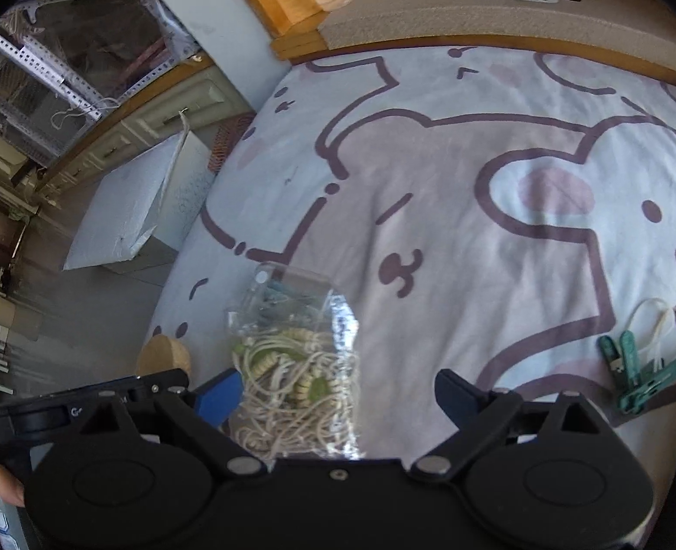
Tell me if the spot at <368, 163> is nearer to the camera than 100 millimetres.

no

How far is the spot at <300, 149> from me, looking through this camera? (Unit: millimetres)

314 millimetres

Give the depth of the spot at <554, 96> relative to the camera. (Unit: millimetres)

223 millimetres

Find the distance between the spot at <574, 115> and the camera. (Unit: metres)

0.207 metres

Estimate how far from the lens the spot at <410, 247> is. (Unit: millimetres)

219 millimetres

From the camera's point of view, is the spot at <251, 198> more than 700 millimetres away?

no

